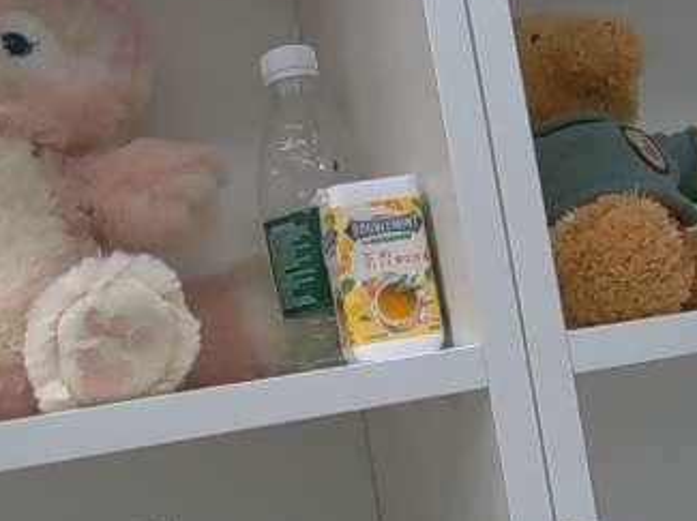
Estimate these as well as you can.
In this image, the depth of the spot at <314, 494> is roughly 21.7 inches.
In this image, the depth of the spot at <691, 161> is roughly 21.4 inches.
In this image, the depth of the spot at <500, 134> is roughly 14.1 inches.
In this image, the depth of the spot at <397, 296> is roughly 14.6 inches.
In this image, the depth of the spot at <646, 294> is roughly 14.9 inches.
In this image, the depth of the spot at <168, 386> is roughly 13.7 inches.
